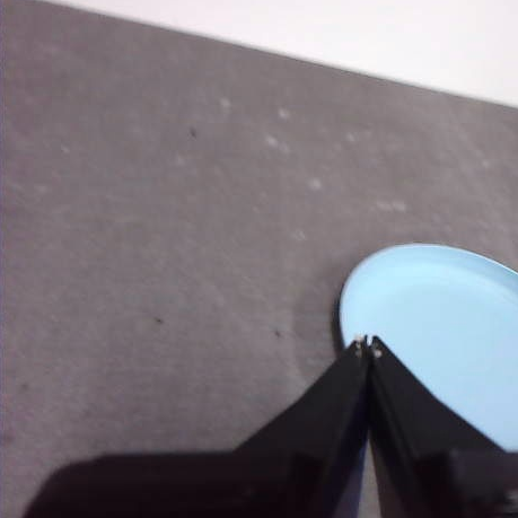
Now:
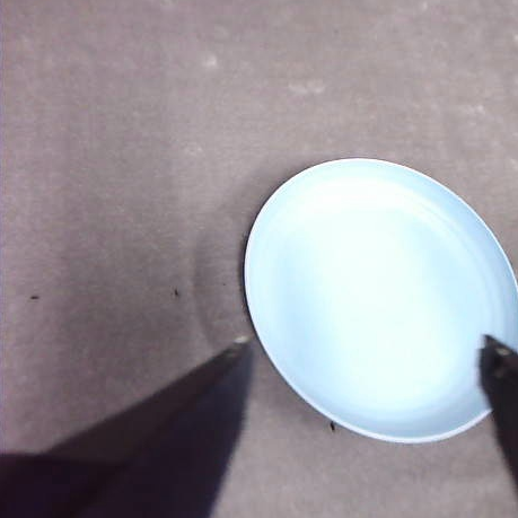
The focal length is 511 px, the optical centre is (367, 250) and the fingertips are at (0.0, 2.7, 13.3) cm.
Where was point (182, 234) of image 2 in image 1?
[285, 292]
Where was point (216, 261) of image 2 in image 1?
[312, 314]
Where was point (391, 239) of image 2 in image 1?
[474, 315]
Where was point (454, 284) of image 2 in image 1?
out of view
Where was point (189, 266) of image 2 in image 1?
[289, 315]
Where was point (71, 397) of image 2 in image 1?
[179, 400]
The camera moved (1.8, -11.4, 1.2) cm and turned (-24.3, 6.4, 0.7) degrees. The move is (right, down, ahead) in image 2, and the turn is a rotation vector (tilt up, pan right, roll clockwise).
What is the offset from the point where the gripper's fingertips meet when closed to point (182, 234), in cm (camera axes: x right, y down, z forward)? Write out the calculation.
Same point in image 1: (285, 292)
Lens distortion: small
Without the rotation = (285, 292) rotated by (24.3, -6.4, -0.7) degrees = (217, 67)
Parallax in y = 67 - 234 = -167 px
Pixels from centre = 67 - 250 = -183 px
Depth = (focal length × move down - pixels from centre × move ahead) / parallax = (511 × (-11.4) - (-183) × 1.2) / (-167) = (-5825.4 - (-219.6)) / (-167) = -5605.8 / (-167) = 33.6 cm
Right of the camera = (x - centre x) × depth / focal length = (182 - 367) × 33.6 / 511 = -12.2 cm
Down from the camera = (y - centre y) × depth / focal length = (234 - 250) × 33.6 / 511 = -1.1 cm
Offset = (right, down, depth) - fingertips = (-12.2, -1.1, 33.6) - (0.0, 2.7, 13.3) = (-12.2, -3.8, 20.3) cm
If I closed now, would that point be between the fingertips? no
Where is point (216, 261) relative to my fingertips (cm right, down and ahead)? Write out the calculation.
Same point in image 1: (312, 314)
Lens distortion: small
Without the rotation = (312, 314) rotated by (24.3, -6.4, -0.7) degrees = (249, 92)
Parallax in y = 92 - 261 = -169 px
Pixels from centre = 92 - 250 = -158 px
Depth = (focal length × move down - pixels from centre × move ahead) / parallax = (511 × (-11.4) - (-158) × 1.2) / (-169) = (-5825.4 - (-189.6)) / (-169) = -5635.8 / (-169) = 33.3 cm
Right of the camera = (x - centre x) × depth / focal length = (216 - 367) × 33.3 / 511 = -9.8 cm
Down from the camera = (y - centre y) × depth / focal length = (261 - 250) × 33.3 / 511 = 0.7 cm
Offset = (right, down, depth) - fingertips = (-9.8, 0.7, 33.3) - (0.0, 2.7, 13.3) = (-9.8, -2.0, 20.0) cm
If I closed now, would that point be between the fingertips? no
